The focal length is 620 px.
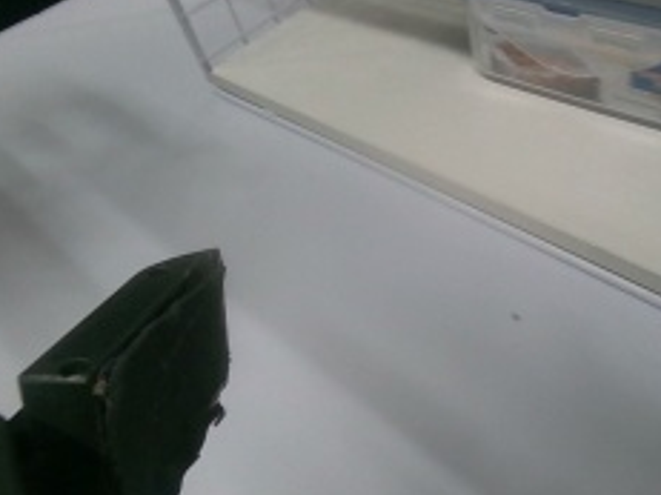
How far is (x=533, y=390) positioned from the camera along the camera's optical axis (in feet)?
0.611

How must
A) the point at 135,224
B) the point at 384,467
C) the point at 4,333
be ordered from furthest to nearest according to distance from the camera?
the point at 135,224, the point at 4,333, the point at 384,467

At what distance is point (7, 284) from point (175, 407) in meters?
0.247

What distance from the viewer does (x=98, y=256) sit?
290 mm

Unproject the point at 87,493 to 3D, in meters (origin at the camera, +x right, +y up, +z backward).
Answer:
(-0.026, -0.026, -0.069)

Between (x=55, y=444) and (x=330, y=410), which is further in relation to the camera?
(x=330, y=410)

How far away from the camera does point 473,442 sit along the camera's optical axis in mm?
181

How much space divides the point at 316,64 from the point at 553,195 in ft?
0.519

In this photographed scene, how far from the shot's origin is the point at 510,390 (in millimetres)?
189

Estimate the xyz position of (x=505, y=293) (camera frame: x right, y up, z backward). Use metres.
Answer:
(0.062, -0.016, -0.214)

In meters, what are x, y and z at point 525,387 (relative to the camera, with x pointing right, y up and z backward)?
(0.061, -0.044, -0.188)

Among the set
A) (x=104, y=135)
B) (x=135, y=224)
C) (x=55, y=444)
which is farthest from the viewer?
(x=104, y=135)

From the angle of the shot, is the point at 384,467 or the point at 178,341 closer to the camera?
the point at 178,341

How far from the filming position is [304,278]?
247mm

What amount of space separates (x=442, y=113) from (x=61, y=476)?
0.233 meters

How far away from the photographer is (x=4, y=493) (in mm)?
58

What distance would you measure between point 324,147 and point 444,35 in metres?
0.086

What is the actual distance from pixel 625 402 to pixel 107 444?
15.7 centimetres

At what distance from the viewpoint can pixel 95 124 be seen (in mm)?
374

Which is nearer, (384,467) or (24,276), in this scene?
(384,467)

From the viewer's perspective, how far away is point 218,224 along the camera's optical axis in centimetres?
28.4

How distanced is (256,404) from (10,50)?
394mm

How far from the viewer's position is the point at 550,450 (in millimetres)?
173
